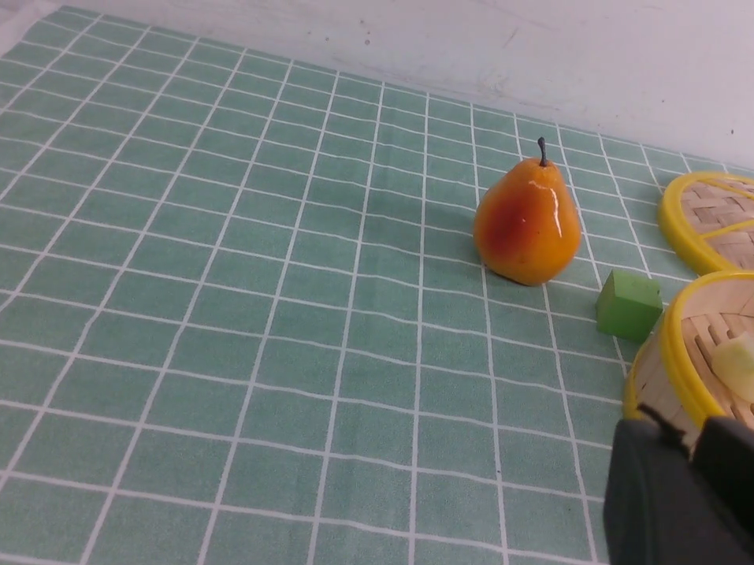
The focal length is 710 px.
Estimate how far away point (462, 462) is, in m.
0.39
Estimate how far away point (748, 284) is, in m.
0.50
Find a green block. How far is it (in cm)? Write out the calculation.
Location: (629, 304)
Endpoints: (620, 336), (638, 274)
Apparent size = √((638 - 620)² + (336 - 274)²) = 65 px
Actual size ≈ 4.6 cm
Distance = focal length · actual size / apparent size = 710 · 4.6 / 65 = 50.2 cm
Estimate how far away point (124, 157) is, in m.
0.53
